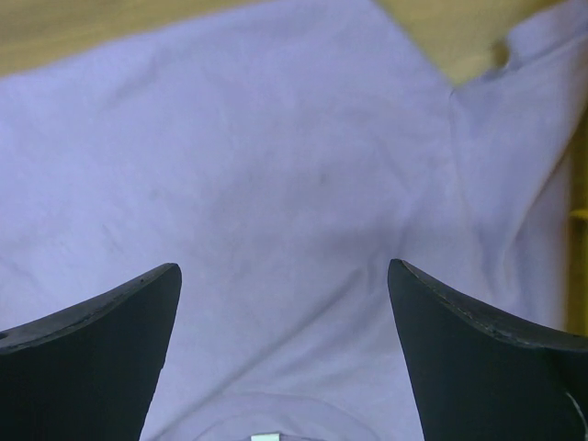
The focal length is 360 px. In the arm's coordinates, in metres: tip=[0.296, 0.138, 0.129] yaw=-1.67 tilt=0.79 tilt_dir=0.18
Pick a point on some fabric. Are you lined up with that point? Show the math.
Fabric: at (278, 147)
Going straight down, the gripper lands at: (328, 233)
Offset right in the picture ≈ -0.033 m
Offset up in the picture ≈ 0.058 m
Picture right, in the arm's axes = (cos(yaw), sin(yaw)) = (cos(-1.67), sin(-1.67)) = (-0.099, -0.995)
Picture up, in the arm's axes = (-sin(yaw), cos(yaw)) = (0.995, -0.099)
Move = offset right × picture right + offset up × picture up = -0.033 × (-0.099, -0.995) + 0.058 × (0.995, -0.099) = (0.061, 0.027) m
Goal = tip + move = (0.296, 0.138) + (0.061, 0.027) = (0.357, 0.165) m
Length of the move = √(0.061² + 0.027²) = 0.067 m
Lined up (within 0.02 m)? 0.067 ≥ 0.02, so no
